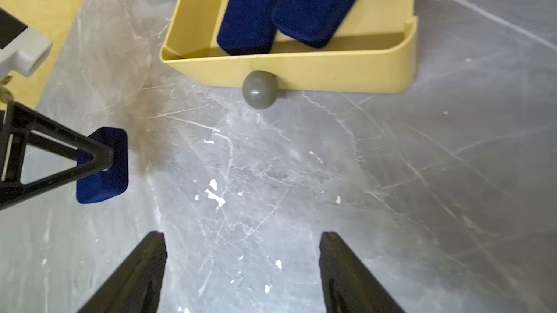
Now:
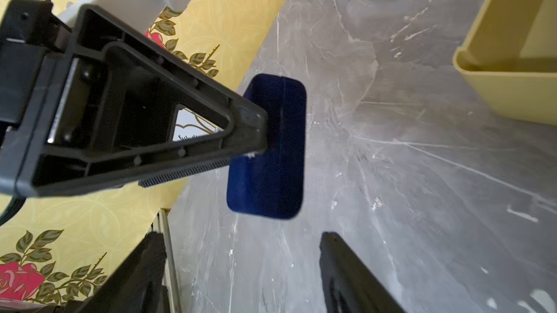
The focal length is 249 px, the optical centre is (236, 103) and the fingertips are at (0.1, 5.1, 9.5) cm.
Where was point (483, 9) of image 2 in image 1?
[174, 18]
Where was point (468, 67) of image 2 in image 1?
[172, 57]
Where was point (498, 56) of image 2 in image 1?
[192, 48]
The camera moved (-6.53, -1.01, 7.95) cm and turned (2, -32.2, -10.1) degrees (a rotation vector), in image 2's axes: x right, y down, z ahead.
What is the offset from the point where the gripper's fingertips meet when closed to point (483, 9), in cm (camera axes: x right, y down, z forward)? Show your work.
Match in image 1: (174, 18)
Lens distortion: small
With the camera's turn undone = (174, 18) rotated by (-2, 32.2, 10.1) degrees = (333, 28)
Shift in x = 333 - 483 = -150 px
Pixels from centre = 333 - 236 = 97 px
Depth = (focal length * move right - pixels from centre * move ahead) / shift = (249 * (-6.53) - 97 * 7.95) / (-150) = (-1625.97 - 771.15) / (-150) = -2397.12 / (-150) = 16.0 cm
Right of the camera: about 15.9 cm
Down from the camera: about -5.7 cm
Offset = (right, down, depth) - fingertips = (15.9, -5.7, 16.0) - (0.1, 5.1, 9.5) = (15.8, -10.8, 6.5) cm
Between the fingers? no
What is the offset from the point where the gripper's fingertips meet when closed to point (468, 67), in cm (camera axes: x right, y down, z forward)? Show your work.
Match in image 1: (172, 57)
Lens distortion: small
With the camera's turn undone = (172, 57) rotated by (-2, 32.2, 10.1) degrees = (324, 67)
Shift in x = 324 - 468 = -144 px
Pixels from centre = 324 - 236 = 88 px
Depth = (focal length * move right - pixels from centre * move ahead) / shift = (249 * (-6.53) - 88 * 7.95) / (-144) = (-1625.97 - 699.6) / (-144) = -2325.57 / (-144) = 16.1 cm
Right of the camera: about 14.9 cm
Down from the camera: about -2.2 cm
Offset = (right, down, depth) - fingertips = (14.9, -2.2, 16.1) - (0.1, 5.1, 9.5) = (14.8, -7.3, 6.6) cm
Between the fingers? no
